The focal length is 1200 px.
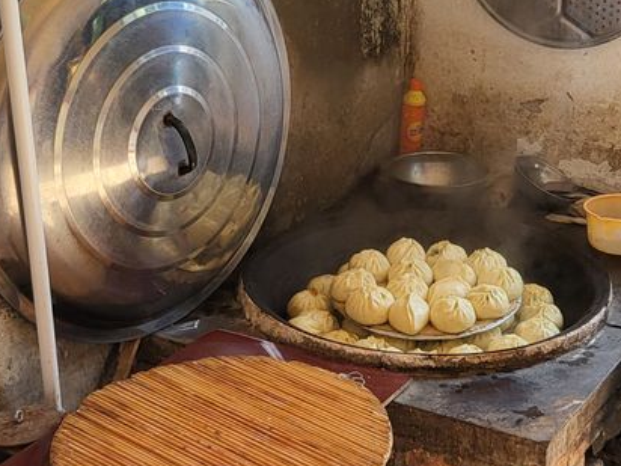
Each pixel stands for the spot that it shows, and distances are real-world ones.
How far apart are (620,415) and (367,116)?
1.35 metres

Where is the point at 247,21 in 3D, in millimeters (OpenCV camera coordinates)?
(-154, -532, 3076)

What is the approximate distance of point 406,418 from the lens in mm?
2607

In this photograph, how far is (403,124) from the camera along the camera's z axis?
400 centimetres

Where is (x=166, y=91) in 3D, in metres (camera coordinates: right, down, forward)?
(-0.32, -0.32, 2.78)

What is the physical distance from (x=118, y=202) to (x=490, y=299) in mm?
956

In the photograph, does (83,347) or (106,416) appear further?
(83,347)

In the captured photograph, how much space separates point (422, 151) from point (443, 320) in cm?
113

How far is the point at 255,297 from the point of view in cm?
304

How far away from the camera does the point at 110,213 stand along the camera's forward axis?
107 inches

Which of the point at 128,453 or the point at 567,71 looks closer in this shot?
the point at 128,453

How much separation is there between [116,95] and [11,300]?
0.50 meters

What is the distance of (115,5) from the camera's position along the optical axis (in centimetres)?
263

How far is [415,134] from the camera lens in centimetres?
400

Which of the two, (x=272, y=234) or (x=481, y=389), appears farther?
(x=272, y=234)

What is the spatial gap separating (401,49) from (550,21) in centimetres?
52

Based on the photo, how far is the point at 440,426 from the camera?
8.41 feet

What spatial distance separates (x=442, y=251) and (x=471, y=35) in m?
0.93

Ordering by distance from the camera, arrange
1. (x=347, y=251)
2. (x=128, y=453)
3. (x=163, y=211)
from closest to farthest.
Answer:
(x=128, y=453) → (x=163, y=211) → (x=347, y=251)

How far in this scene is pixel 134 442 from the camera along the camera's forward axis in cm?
233

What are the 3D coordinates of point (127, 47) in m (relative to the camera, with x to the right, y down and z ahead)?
(-0.39, -0.40, 2.66)

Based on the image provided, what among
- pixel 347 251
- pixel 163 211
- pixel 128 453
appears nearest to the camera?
pixel 128 453

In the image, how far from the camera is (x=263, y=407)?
243cm
